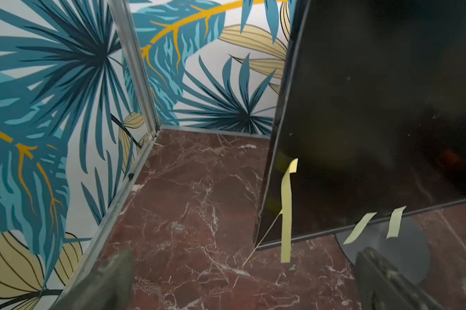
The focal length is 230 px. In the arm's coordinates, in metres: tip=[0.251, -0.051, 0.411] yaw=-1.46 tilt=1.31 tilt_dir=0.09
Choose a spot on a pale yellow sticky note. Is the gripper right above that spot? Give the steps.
Pale yellow sticky note: pixel (369, 215)
Going straight down, the gripper lands: below the image
Gap right in the image ≈ 0.199 m
Gap up in the image ≈ 0.133 m
Image right, in the arm's axes = (cos(yaw), sin(yaw)) = (cos(-1.46), sin(-1.46)) = (0.111, -0.994)
Image up, in the arm's axes = (-sin(yaw), cos(yaw)) = (0.994, 0.111)
Move = gap right × image right + gap up × image up = 0.199 × (0.111, -0.994) + 0.133 × (0.994, 0.111) = (0.154, -0.183) m
Target = tip + move = (0.251, -0.051) + (0.154, -0.183) = (0.405, -0.234) m
Length of the move = √(0.154² + (-0.183)²) = 0.239 m
Lined up (within 0.02 m)? 0.239 ≥ 0.02, so no
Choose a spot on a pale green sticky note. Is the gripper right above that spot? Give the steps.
Pale green sticky note: pixel (395, 219)
Going straight down, the gripper lands: below the image
Gap right in the image ≈ 0.255 m
Gap up in the image ≈ 0.142 m
Image right, in the arm's axes = (cos(yaw), sin(yaw)) = (cos(-1.46), sin(-1.46)) = (0.111, -0.994)
Image up, in the arm's axes = (-sin(yaw), cos(yaw)) = (0.994, 0.111)
Move = gap right × image right + gap up × image up = 0.255 × (0.111, -0.994) + 0.142 × (0.994, 0.111) = (0.169, -0.238) m
Target = tip + move = (0.251, -0.051) + (0.169, -0.238) = (0.420, -0.289) m
Length of the move = √(0.169² + (-0.238)²) = 0.292 m
Lined up (within 0.02 m)? 0.292 ≥ 0.02, so no
